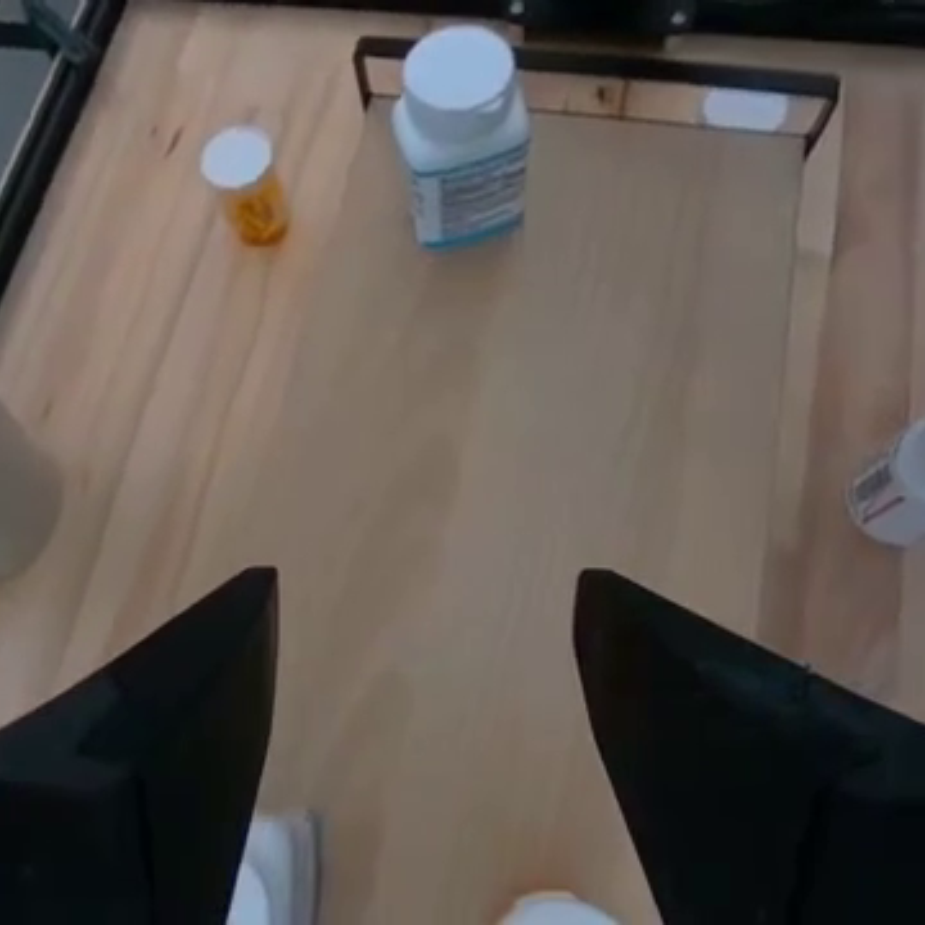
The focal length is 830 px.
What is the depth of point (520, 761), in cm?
29.0
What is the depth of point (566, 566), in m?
0.311
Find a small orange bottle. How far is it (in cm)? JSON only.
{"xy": [237, 163], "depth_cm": 50.3}
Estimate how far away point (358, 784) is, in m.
0.294
